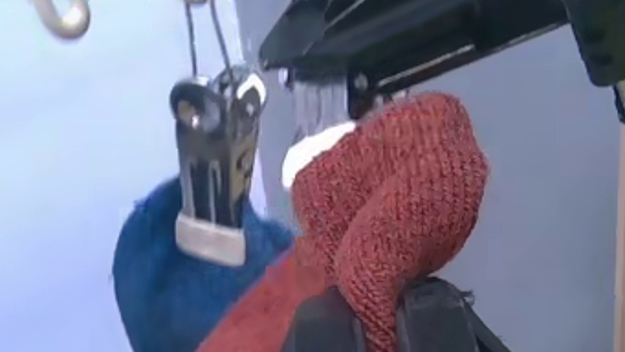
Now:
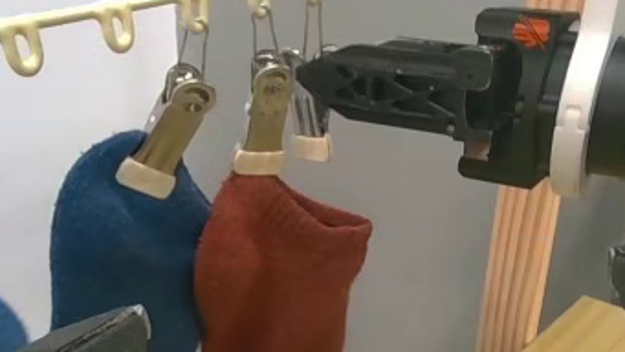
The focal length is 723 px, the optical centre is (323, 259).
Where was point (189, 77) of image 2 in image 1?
moved
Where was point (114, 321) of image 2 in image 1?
on the gripper
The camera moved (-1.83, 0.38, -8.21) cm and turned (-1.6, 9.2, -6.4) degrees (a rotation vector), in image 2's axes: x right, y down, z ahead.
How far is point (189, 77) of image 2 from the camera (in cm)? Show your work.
Same point in image 1: it moved, so can't triangulate
Depth ≈ 23.8 cm
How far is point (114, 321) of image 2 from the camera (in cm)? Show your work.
Same point in image 1: it moves with the camera, so can't triangulate
Depth ≈ 9.9 cm
